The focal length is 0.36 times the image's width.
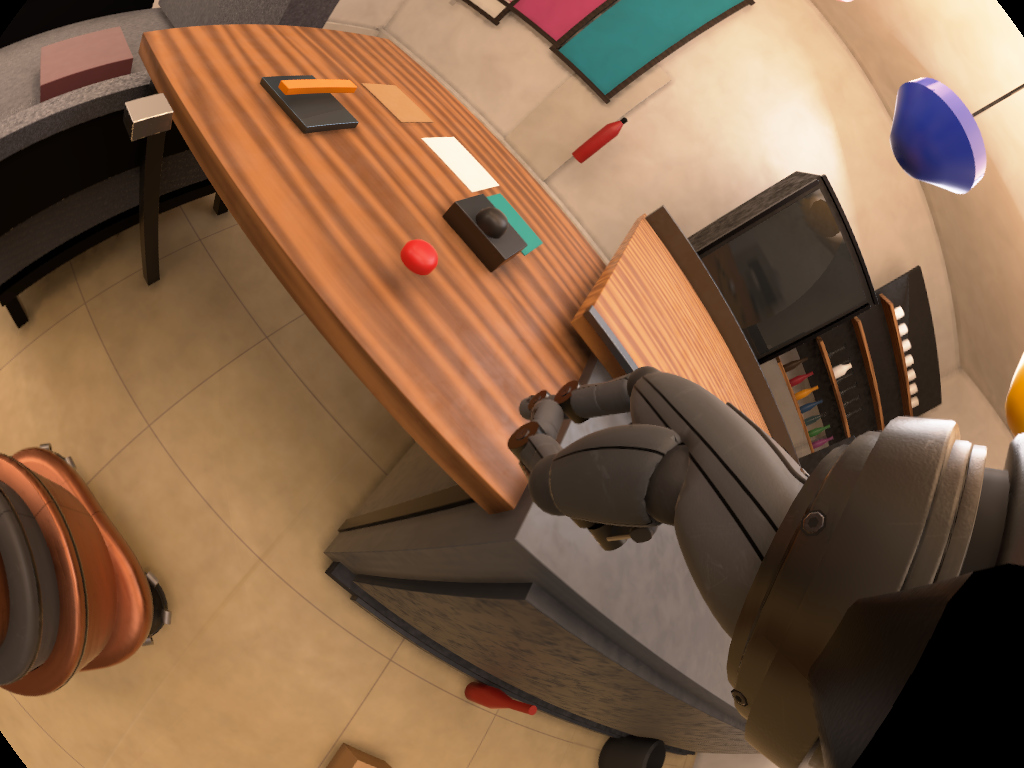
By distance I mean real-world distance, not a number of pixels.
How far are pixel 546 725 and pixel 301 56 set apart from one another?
7.524ft

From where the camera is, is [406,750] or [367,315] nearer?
[367,315]

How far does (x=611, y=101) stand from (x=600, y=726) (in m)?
4.055

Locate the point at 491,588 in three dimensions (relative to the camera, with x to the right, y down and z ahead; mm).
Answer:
(-29, 291, 476)

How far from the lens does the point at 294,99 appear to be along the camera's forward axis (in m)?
0.418

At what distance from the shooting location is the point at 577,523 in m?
0.122

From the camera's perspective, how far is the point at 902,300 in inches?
68.97

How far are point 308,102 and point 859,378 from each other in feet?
12.715

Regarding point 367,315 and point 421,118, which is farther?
point 421,118

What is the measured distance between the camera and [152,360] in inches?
29.24

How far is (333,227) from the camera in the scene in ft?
1.354

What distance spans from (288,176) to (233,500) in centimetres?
87.8

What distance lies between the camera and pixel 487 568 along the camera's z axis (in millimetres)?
460

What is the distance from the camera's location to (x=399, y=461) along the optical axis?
1.228 meters

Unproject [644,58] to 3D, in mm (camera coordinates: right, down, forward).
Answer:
(1034, -2539, 1992)

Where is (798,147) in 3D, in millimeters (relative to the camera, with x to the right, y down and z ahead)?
(2278, -1881, 1912)

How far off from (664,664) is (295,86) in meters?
1.131

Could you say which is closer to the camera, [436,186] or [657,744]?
[436,186]

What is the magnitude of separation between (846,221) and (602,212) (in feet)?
6.653

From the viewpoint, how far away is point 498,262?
0.584 meters

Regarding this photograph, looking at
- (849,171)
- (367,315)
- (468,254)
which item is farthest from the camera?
(849,171)

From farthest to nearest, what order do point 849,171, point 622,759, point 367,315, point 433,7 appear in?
point 433,7 > point 849,171 > point 622,759 > point 367,315

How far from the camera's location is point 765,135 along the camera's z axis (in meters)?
1.997
